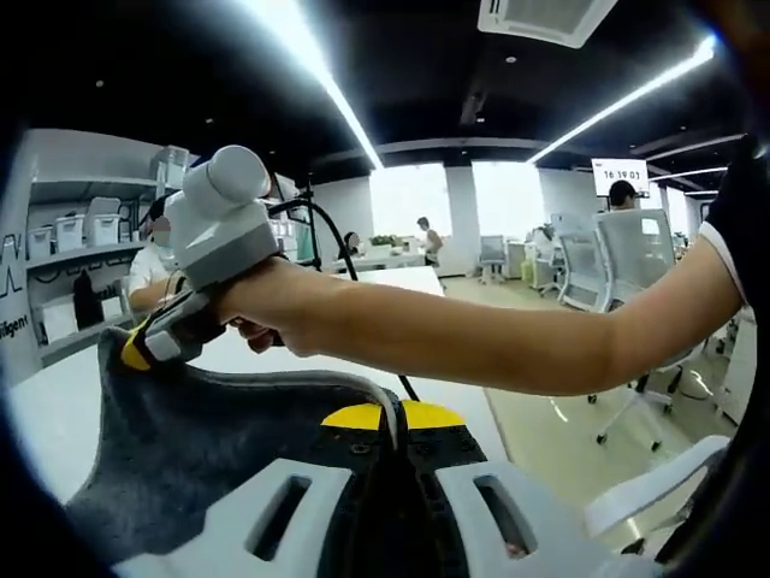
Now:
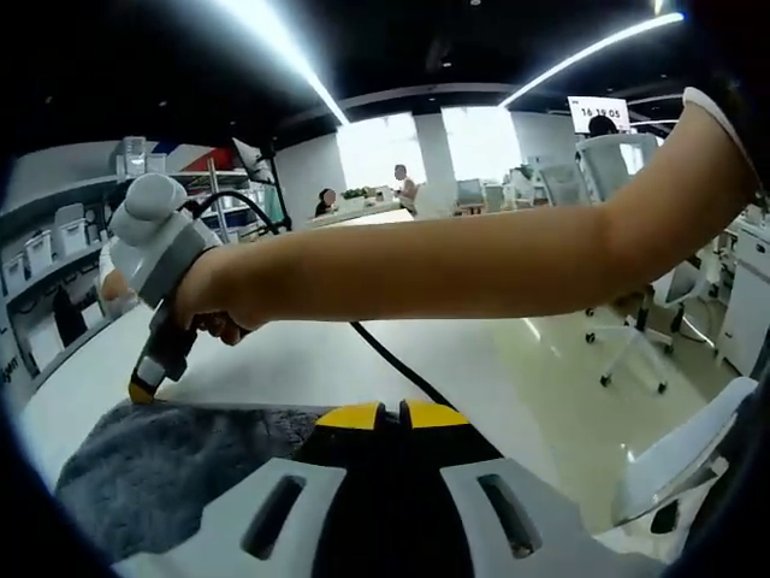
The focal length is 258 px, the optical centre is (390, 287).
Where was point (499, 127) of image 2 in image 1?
[526, 183]
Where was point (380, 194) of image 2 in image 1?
[407, 244]
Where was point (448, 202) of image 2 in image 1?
[470, 257]
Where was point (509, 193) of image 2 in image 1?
[530, 252]
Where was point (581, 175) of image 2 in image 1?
[597, 243]
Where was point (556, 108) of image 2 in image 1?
[580, 165]
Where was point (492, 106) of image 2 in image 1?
[521, 162]
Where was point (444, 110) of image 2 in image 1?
[475, 163]
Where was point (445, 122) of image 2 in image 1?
[475, 175]
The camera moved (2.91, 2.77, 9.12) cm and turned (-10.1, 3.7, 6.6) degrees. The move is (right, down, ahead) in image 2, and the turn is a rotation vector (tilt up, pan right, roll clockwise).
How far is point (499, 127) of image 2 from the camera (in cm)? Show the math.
Same point in image 1: (526, 183)
Lens distortion: too large to triangulate
Estimated depth ≈ 453.8 cm
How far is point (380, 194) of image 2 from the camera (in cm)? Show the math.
Same point in image 1: (407, 244)
Lens distortion: small
Without the rotation = (407, 244) rotated by (10.1, -3.7, -6.6) degrees = (383, 195)
Parallax in x = 383 - 380 = 3 px, too small to triangulate
Estimated depth ≈ 333.2 cm
